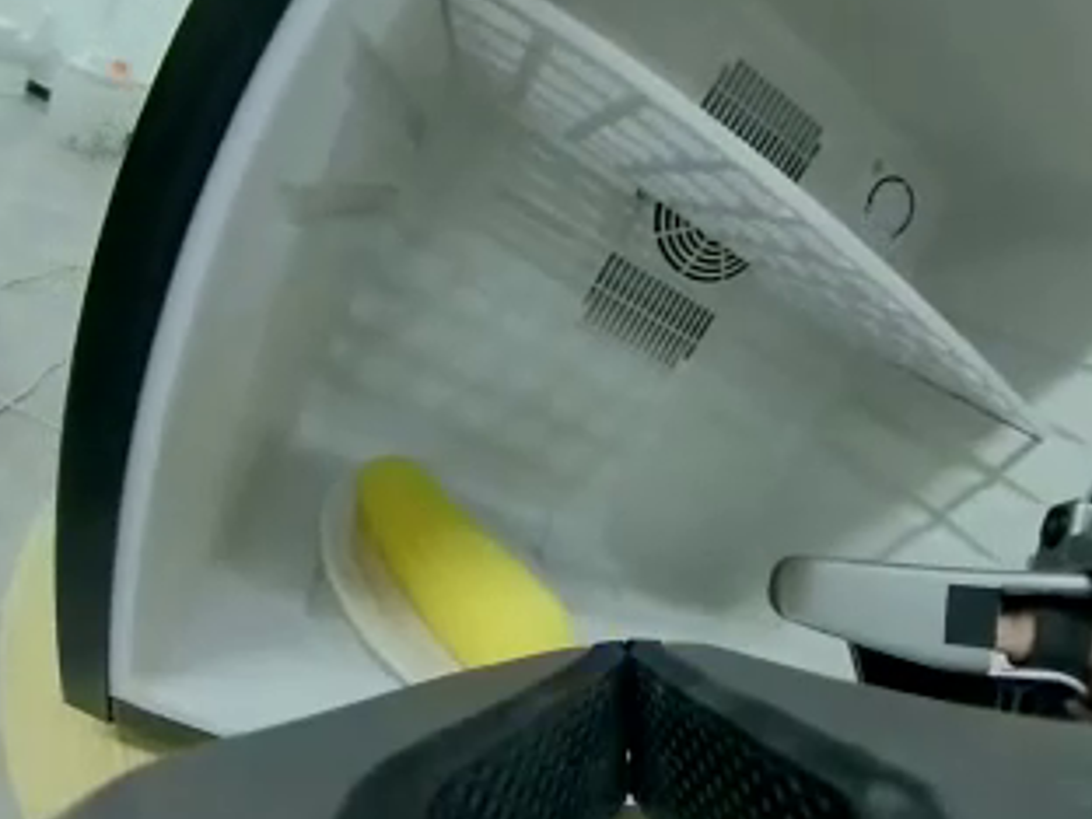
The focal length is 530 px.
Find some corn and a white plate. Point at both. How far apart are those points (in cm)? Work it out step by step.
Corn: at (460, 565), depth ≈ 24.2 cm
White plate: at (358, 614), depth ≈ 22.6 cm
Offset across the image ≈ 5.2 cm
Depth offset = 24.2 - 22.6 = 1.6 cm
Distance = √(offset across the image² + depth offset²) = √(5.2² + 1.6²) = 5.4 cm
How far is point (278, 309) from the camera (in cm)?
15.8
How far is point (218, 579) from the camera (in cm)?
18.9
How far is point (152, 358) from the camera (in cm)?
10.1
